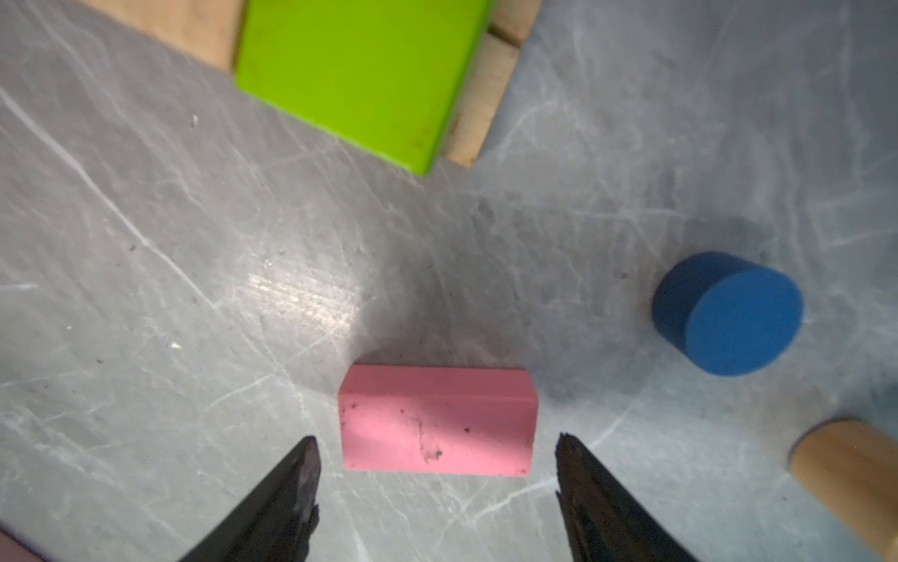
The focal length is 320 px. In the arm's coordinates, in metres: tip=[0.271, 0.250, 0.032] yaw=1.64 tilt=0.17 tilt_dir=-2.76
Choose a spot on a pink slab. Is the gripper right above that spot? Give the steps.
Pink slab: pixel (438, 420)
Going straight down, the gripper lands at: (436, 443)
Offset right in the image ≈ 0.001 m
Offset up in the image ≈ 0.008 m
Image right, in the arm's axes = (cos(yaw), sin(yaw)) = (cos(1.64), sin(1.64)) = (-0.069, 0.998)
Image up, in the arm's axes = (-sin(yaw), cos(yaw)) = (-0.998, -0.069)
Move = offset right × image right + offset up × image up = 0.001 × (-0.069, 0.998) + 0.008 × (-0.998, -0.069) = (-0.008, 0.000) m
Target = tip + move = (0.271, 0.250) + (-0.008, 0.000) = (0.263, 0.250) m
Length of the move = √((-0.008)² + 0.000²) = 0.008 m
Lined up (within 0.02 m)? 0.008 < 0.02, so yes
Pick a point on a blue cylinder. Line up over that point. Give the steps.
Blue cylinder: pixel (728, 314)
Going straight down, the gripper lands at: (436, 443)
Offset right in the image ≈ 0.077 m
Offset up in the image ≈ 0.042 m
Image right, in the arm's axes = (cos(yaw), sin(yaw)) = (cos(1.64), sin(1.64)) = (-0.069, 0.998)
Image up, in the arm's axes = (-sin(yaw), cos(yaw)) = (-0.998, -0.069)
Move = offset right × image right + offset up × image up = 0.077 × (-0.069, 0.998) + 0.042 × (-0.998, -0.069) = (-0.047, 0.074) m
Target = tip + move = (0.271, 0.250) + (-0.047, 0.074) = (0.224, 0.324) m
Length of the move = √((-0.047)² + 0.074²) = 0.088 m
Already lined up (within 0.02 m)? 0.088 ≥ 0.02, so no
